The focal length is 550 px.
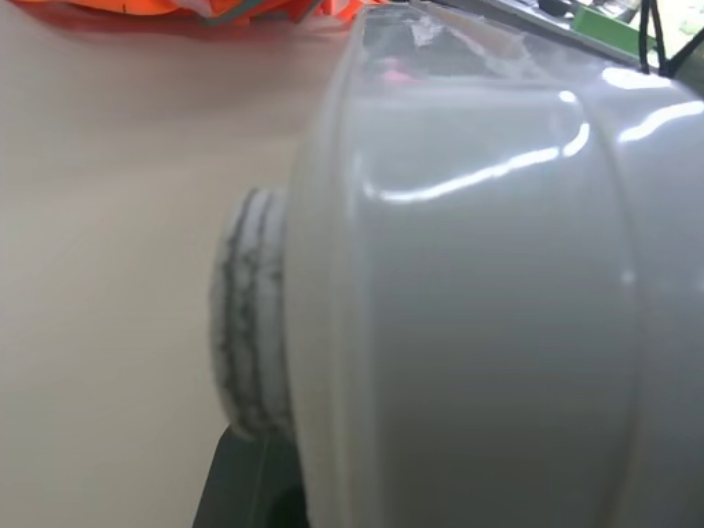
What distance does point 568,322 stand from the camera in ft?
0.180

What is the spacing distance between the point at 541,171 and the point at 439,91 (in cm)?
2.0

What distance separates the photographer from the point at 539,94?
71 mm

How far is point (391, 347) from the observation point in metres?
0.056

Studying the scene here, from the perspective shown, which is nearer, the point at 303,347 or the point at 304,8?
the point at 303,347

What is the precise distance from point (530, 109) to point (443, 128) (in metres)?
0.012

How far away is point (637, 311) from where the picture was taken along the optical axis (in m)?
0.054

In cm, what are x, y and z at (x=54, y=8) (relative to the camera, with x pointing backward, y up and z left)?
(-33.4, 15.5, 18.1)

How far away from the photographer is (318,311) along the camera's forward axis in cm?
5.8

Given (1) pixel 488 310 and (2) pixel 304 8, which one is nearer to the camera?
(1) pixel 488 310

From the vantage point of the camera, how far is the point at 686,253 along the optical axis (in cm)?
5.6

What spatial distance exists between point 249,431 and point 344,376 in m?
0.011

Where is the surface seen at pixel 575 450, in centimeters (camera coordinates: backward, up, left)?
(-5.4, -1.9, -2.3)

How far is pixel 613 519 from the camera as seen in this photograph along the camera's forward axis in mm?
54

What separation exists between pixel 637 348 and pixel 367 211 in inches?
1.24

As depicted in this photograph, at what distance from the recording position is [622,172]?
0.197 feet

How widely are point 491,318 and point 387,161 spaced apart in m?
0.022

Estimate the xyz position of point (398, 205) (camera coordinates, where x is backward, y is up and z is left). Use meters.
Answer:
(-0.061, 0.006, -0.005)

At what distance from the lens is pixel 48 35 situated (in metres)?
0.311

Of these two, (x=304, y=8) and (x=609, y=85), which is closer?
(x=609, y=85)

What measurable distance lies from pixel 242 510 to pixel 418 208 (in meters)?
0.040
